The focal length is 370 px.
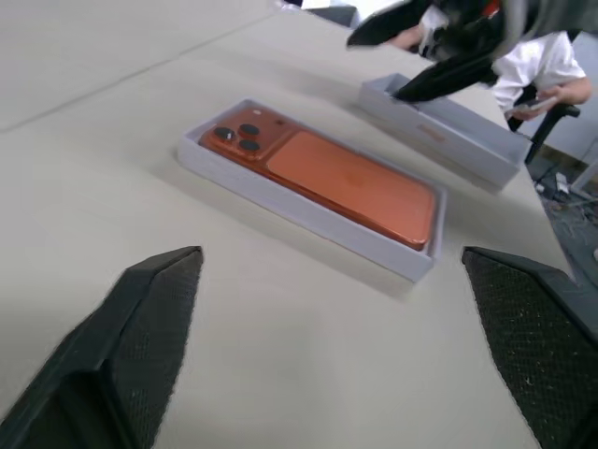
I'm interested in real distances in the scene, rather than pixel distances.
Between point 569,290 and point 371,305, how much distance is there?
0.425 ft

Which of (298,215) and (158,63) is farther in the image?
(158,63)

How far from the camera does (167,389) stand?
75 millimetres

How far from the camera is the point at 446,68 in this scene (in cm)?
25.9

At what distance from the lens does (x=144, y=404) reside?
0.064 meters

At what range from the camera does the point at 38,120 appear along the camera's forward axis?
0.225 m

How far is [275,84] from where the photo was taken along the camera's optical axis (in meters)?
0.373

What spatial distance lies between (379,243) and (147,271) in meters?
0.157

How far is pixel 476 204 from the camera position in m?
0.314

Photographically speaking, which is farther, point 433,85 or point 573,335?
point 433,85

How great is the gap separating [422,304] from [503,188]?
0.212 meters

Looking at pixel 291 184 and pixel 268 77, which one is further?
pixel 268 77

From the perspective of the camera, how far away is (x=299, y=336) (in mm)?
164

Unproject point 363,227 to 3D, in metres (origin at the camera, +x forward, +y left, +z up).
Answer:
(0.211, -0.035, -0.001)

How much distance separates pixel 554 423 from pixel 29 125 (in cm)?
27.7

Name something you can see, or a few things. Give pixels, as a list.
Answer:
- seated person [541, 65]

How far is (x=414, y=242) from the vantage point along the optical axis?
0.691 feet

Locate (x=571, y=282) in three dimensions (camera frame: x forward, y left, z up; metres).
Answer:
(0.071, -0.053, -0.011)
